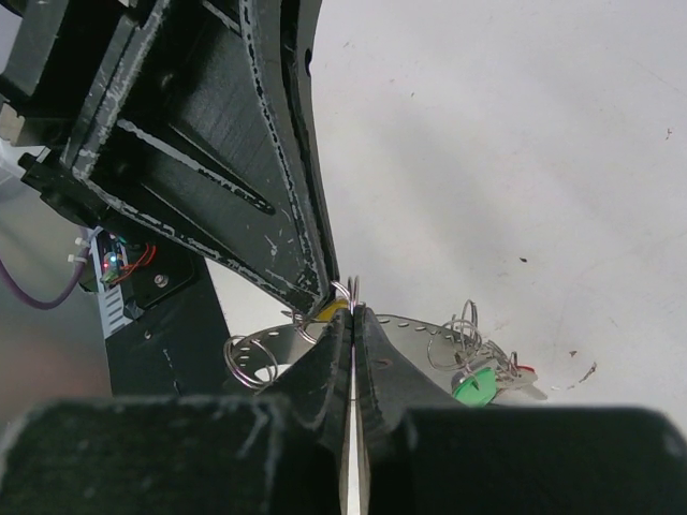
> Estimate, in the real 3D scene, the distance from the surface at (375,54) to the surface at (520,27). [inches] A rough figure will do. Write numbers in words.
Six inches.
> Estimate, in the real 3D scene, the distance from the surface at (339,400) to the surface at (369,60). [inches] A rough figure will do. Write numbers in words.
Twenty inches.
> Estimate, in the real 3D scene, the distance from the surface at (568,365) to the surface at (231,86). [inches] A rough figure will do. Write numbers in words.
Eleven inches.
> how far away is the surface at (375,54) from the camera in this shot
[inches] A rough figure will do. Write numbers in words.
Twenty-one inches.
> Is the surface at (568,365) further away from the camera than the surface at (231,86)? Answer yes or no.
Yes.
